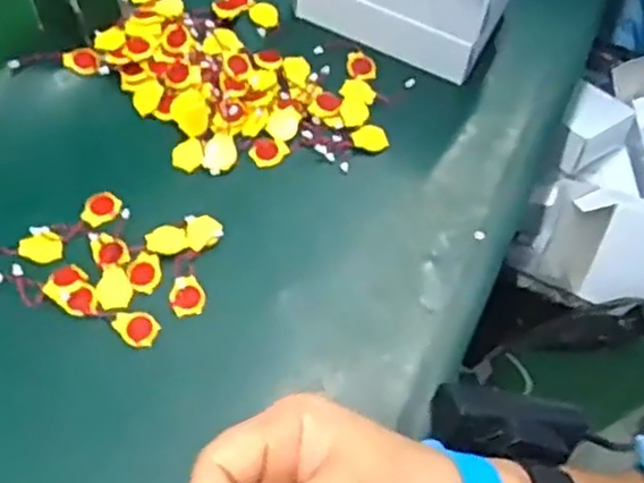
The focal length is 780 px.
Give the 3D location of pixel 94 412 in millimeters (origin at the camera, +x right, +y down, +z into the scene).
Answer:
(-127, 95, 437)

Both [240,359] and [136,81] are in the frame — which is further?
[136,81]

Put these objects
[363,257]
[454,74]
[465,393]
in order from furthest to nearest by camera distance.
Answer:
1. [454,74]
2. [363,257]
3. [465,393]

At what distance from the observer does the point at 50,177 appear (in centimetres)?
50.2

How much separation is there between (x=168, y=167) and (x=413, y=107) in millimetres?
178

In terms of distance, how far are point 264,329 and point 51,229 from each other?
145mm

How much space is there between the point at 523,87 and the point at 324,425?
0.339m

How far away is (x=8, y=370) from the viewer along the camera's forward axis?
1.435 ft

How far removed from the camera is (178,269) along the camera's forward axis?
18.68 inches

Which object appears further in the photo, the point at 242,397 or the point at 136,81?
the point at 136,81

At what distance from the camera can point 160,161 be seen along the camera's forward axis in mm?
516

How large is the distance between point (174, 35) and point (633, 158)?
45.8 centimetres

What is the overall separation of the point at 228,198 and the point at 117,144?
8.6cm

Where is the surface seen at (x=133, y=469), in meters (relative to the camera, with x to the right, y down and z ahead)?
(-0.104, 0.125, 0.431)

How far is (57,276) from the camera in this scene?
0.464 meters

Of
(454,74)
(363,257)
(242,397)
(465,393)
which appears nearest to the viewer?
(465,393)

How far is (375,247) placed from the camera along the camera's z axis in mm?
504

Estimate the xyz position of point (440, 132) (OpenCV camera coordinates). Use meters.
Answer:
(0.083, -0.077, 0.549)

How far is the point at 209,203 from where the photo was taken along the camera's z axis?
0.501 m

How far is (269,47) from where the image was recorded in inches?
22.56

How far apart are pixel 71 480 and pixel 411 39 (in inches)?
14.35

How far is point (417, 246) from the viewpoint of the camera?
506 mm

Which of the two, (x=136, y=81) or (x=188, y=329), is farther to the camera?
(x=136, y=81)
